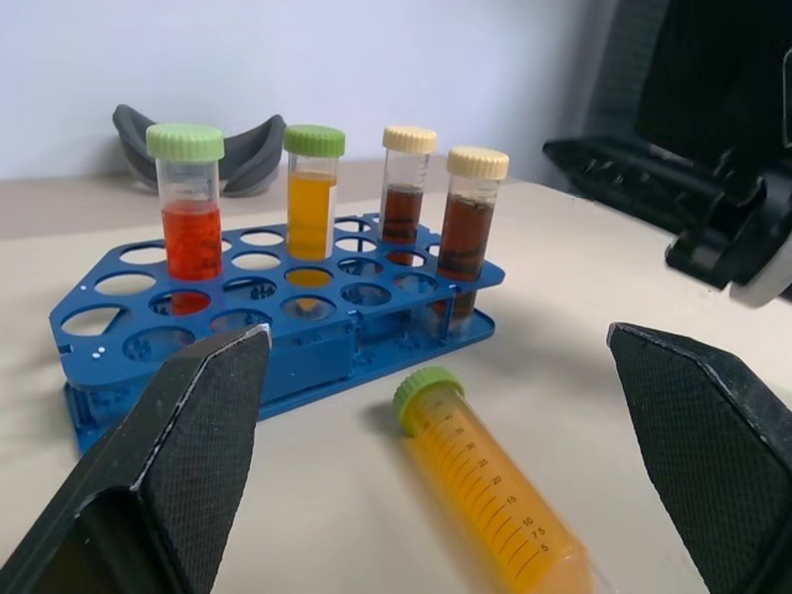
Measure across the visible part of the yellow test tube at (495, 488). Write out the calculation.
Real size: about 3.2 cm
Edges: (456, 518), (519, 470)
Apparent size = sqrt((519 - 456)^2 + (518 - 470)^2) = 79 px
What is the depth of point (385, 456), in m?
0.223
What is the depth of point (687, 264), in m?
0.215
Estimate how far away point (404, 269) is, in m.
0.306
